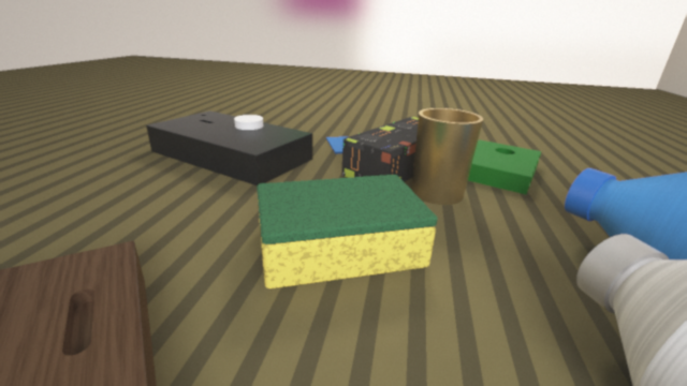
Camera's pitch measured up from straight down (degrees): 64
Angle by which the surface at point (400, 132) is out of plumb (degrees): 90
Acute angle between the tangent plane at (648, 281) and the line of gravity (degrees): 32
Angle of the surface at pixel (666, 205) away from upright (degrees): 30
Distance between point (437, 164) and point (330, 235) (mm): 119
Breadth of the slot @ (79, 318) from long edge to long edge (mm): 8
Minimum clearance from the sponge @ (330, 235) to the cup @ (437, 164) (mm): 38
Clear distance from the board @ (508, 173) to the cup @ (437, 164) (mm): 20
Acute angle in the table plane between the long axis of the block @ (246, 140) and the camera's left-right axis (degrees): 31
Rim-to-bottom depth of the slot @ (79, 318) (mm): 6
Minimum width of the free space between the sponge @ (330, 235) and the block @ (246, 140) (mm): 66
